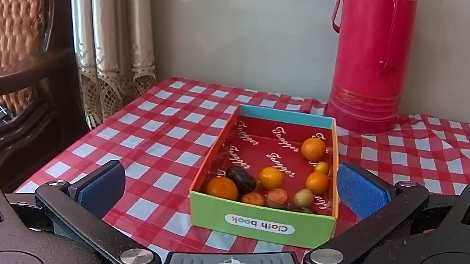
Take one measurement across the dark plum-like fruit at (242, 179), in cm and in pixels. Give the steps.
True size ≈ 4.1 cm
Edge pixels: (232, 166), (251, 192)
Size in the image = √((251 - 232)² + (192 - 166)²) = 32 px
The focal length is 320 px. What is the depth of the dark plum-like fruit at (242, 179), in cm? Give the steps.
Depth = focal length · true size / size in the image = 320 · 4.1 / 32 = 41.0 cm
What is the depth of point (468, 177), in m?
0.426
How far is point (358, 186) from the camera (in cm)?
11.8
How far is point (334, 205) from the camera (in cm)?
33.3
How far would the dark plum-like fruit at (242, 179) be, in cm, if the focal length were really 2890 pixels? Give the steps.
Depth = focal length · true size / size in the image = 2890 · 4.1 / 32 = 370.3 cm
